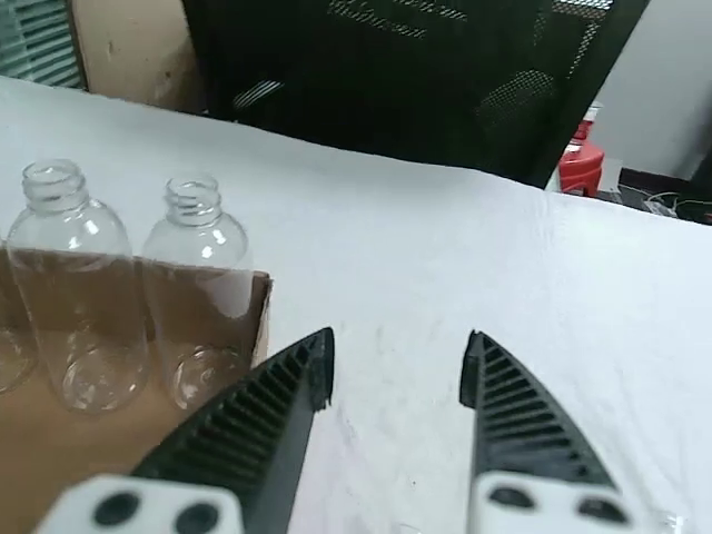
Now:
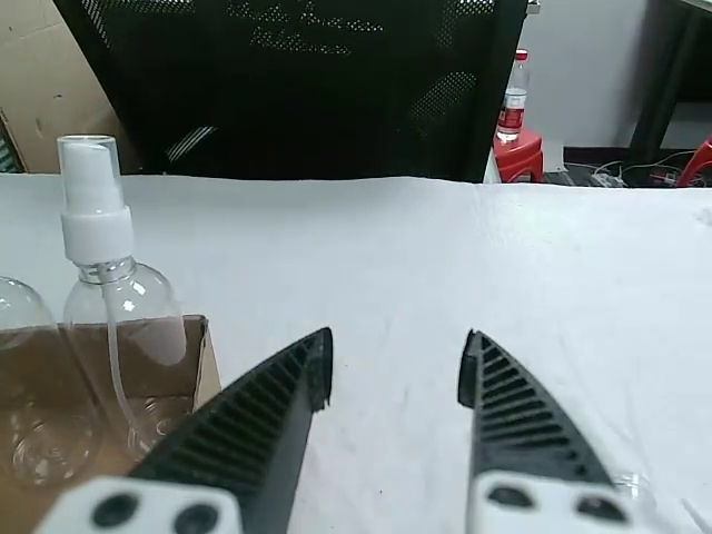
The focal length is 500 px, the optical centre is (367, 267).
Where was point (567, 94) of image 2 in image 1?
[638, 113]
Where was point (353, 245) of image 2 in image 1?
[412, 230]
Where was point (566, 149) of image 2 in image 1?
[624, 171]
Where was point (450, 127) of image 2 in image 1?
[525, 127]
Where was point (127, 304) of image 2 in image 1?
[206, 250]
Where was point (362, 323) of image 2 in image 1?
[412, 311]
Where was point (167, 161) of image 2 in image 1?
[232, 108]
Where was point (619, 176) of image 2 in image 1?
[672, 208]
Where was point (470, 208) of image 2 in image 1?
[535, 215]
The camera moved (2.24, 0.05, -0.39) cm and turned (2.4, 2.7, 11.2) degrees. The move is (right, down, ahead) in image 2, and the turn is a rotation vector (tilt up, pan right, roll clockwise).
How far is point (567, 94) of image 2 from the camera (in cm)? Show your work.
Match in image 1: (638, 113)
Lens distortion: small
Without the rotation = (638, 113) rotated by (-2.4, -2.7, -11.2) degrees = (574, 93)
Disparity in x = 574 − 567 = 7 px, too small to triangulate
Estimated depth ≈ 186.9 cm
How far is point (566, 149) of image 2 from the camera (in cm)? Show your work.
Match in image 1: (624, 171)
Lens distortion: small
Without the rotation = (624, 171) rotated by (-2.4, -2.7, -11.2) degrees = (572, 150)
Disparity in x = 572 − 566 = 6 px, too small to triangulate
Estimated depth ≈ 198.2 cm
